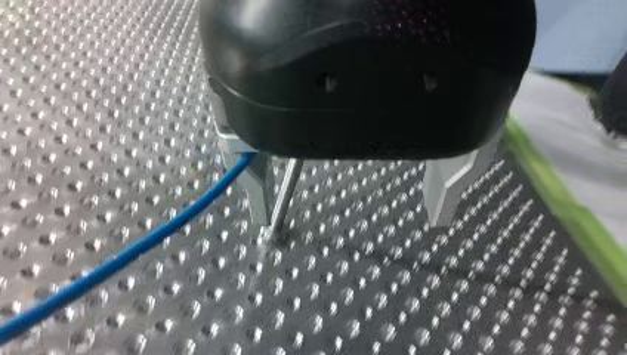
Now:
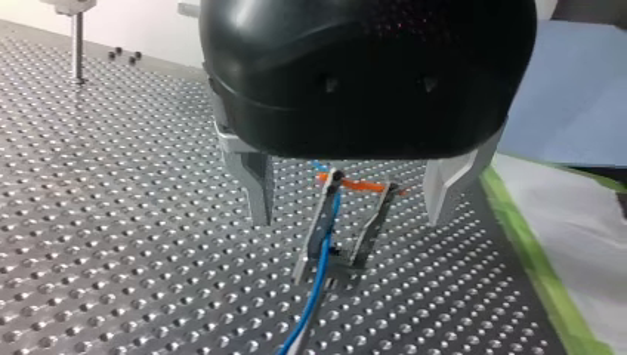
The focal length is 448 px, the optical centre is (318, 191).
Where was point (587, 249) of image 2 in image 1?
[563, 137]
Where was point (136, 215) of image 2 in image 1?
[106, 69]
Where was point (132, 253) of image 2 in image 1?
[105, 100]
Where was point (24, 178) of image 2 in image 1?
out of view
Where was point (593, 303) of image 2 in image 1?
[570, 177]
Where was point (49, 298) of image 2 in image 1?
[16, 130]
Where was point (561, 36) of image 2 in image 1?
out of view
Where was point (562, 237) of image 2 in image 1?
[539, 126]
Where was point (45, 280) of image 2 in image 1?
[10, 114]
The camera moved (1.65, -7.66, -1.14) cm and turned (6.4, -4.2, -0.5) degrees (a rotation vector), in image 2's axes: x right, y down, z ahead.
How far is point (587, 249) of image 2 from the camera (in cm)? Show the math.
Same point in image 1: (563, 137)
Lens distortion: small
With the camera's turn undone = (563, 137) rotated by (-6.4, 4.2, 0.5) degrees = (606, 188)
Disparity in y = 188 − 249 = -61 px
Pixels from centre = 188 − 191 = -3 px
Depth = (focal length × move down − pixels from centre × move ahead) / disparity = (448 × (-7.66) − (-3) × (-1.14)) / (-61) = (-3431.68 − 3.42) / (-61) = -3435.1 / (-61) = 56.3 cm
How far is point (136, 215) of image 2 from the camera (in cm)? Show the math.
Same point in image 1: (106, 69)
Lens distortion: small
With the camera's turn undone = (106, 69) rotated by (-6.4, 4.2, 0.5) degrees = (150, 123)
Disparity in y = 123 − 215 = -92 px
Pixels from centre = 123 − 191 = -68 px
Depth = (focal length × move down − pixels from centre × move ahead) / disparity = (448 × (-7.66) − (-68) × (-1.14)) / (-92) = (-3431.68 − 77.52) / (-92) = -3509.2 / (-92) = 38.1 cm
